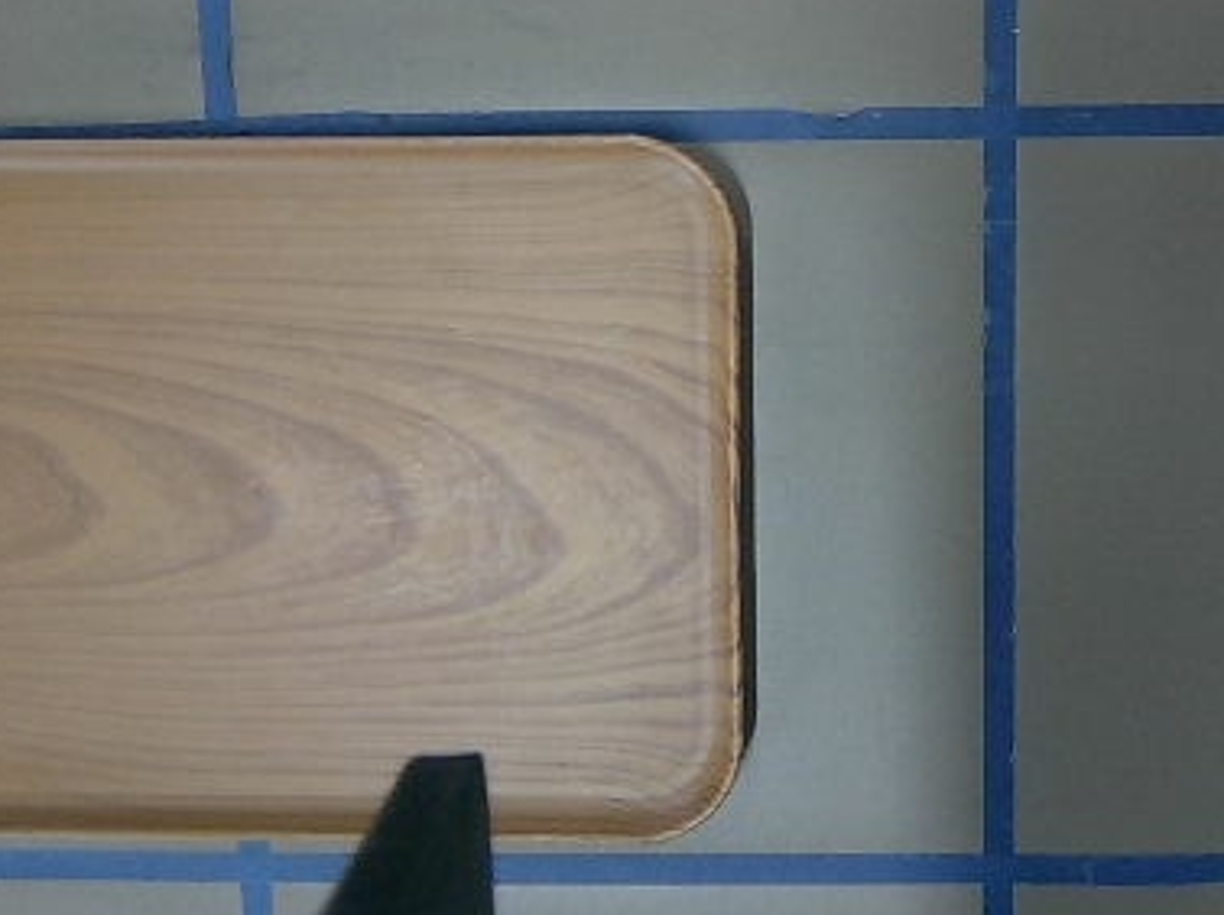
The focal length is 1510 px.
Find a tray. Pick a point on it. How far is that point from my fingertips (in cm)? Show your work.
Where the fingertips would meet: at (937, 789), depth ≈ 16.0 cm
Tray: at (222, 478), depth ≈ 48.2 cm
Ahead = object depth - fingertip depth = 48.2 - 16.0 = 32.2 cm
Right of the fingertips ≈ -20.4 cm
Down from the fingertips ≈ 1.6 cm
Straight-line distance = √(ahead² + right² + down²) = √(32.2² + (-20.4)² + 1.6²) = 38.2 cm
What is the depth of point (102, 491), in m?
0.48
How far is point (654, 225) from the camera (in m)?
0.47
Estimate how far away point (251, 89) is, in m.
0.47
